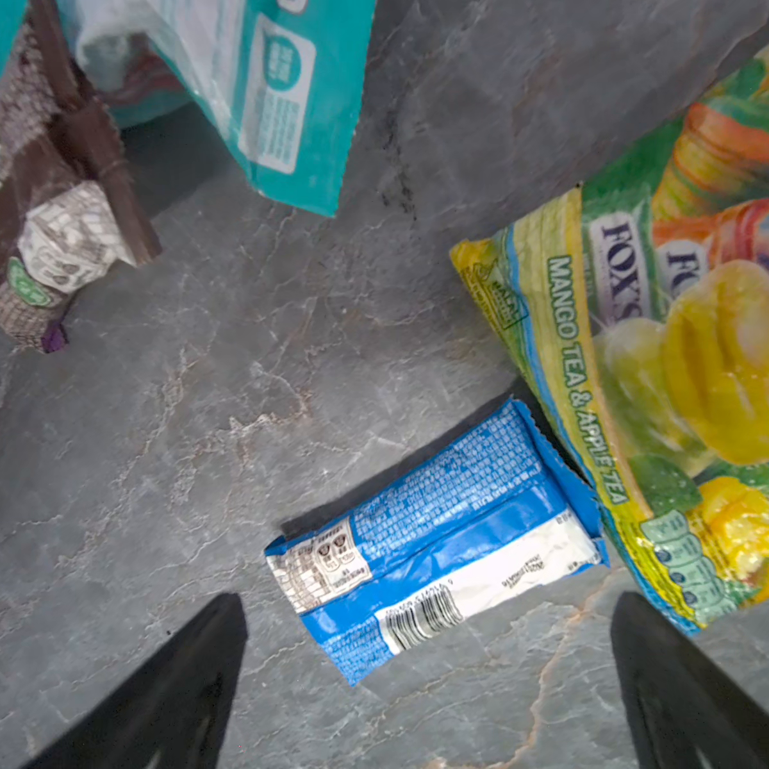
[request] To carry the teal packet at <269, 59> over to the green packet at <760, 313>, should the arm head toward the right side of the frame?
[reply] yes
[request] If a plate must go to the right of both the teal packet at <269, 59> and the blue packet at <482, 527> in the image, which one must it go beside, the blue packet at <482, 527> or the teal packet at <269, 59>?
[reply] the blue packet
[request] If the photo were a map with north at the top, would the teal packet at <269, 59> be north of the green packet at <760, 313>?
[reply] yes
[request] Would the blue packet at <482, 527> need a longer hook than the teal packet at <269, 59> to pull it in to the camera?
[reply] yes
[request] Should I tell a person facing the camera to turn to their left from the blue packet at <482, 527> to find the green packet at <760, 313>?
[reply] yes
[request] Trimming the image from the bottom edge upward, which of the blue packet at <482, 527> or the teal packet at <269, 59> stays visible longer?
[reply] the teal packet
